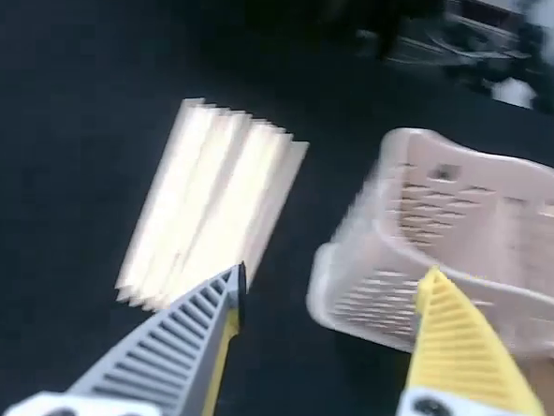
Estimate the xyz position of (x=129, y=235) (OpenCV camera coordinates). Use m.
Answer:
(-0.117, 0.022, 0.336)

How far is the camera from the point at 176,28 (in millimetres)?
437

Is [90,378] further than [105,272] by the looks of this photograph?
No

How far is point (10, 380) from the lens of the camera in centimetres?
28.2

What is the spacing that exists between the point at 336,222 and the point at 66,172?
23.1 centimetres

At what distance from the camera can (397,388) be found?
0.32 meters

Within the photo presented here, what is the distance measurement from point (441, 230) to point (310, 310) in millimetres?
114

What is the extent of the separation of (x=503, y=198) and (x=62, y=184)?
0.32m

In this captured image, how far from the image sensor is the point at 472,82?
140.4 centimetres

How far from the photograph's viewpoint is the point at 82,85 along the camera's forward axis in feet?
1.28

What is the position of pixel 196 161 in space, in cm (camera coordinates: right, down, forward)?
(-7.1, -4.1, 37.3)

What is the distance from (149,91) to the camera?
39.8 centimetres

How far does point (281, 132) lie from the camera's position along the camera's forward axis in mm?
399

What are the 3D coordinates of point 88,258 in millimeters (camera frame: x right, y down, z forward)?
(-144, 38, 324)

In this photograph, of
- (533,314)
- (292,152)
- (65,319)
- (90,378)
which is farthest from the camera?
(292,152)

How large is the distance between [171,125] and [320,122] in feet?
0.46

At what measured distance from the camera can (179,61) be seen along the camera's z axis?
41.8 cm

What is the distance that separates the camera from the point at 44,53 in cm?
39.9

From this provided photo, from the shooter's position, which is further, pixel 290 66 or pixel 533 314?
pixel 290 66

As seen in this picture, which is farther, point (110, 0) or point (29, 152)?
point (110, 0)

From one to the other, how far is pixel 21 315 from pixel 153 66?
0.814 ft

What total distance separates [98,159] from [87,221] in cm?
5.8

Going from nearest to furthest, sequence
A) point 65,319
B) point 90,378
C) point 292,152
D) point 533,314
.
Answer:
point 90,378 < point 533,314 < point 65,319 < point 292,152
